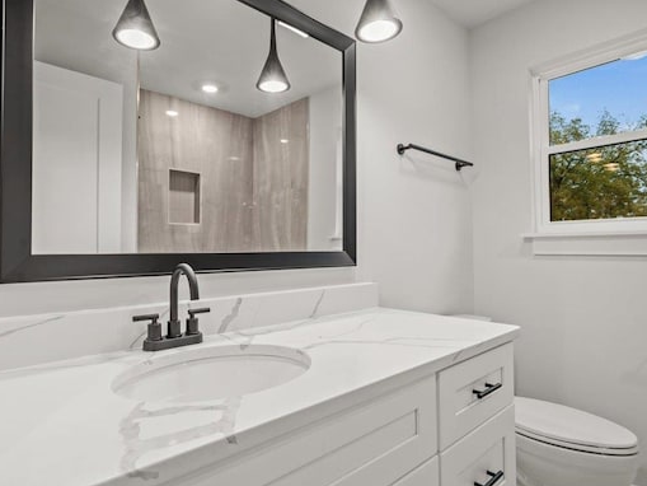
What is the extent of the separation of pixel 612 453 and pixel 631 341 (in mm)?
680

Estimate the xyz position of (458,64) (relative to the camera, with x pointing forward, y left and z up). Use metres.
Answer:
(2.34, -0.76, 1.02)

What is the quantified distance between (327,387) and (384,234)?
3.79 ft

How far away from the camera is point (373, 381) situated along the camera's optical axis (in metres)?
0.73

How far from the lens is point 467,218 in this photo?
2.36 meters

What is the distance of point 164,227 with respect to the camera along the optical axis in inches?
41.5

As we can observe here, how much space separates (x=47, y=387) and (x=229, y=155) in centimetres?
80

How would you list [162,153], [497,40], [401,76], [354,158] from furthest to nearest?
[497,40]
[401,76]
[354,158]
[162,153]

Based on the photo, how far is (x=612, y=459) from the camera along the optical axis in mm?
1377

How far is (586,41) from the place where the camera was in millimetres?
2045

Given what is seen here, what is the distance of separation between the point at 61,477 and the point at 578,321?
7.26 ft

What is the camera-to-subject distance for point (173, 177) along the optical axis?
108cm

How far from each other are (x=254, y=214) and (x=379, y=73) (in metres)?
0.96

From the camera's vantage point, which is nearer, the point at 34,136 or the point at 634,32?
the point at 34,136

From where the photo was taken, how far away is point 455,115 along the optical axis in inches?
90.4

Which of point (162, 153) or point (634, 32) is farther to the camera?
point (634, 32)

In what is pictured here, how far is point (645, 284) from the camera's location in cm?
184

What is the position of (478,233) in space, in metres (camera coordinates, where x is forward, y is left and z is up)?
(2.37, -0.89, 0.05)

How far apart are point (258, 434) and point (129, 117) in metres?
0.87

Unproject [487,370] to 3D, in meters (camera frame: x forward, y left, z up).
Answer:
(1.09, -0.44, -0.34)

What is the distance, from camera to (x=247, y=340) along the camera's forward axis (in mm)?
1028

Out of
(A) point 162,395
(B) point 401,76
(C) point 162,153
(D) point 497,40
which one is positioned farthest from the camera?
(D) point 497,40

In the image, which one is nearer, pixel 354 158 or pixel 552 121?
pixel 354 158
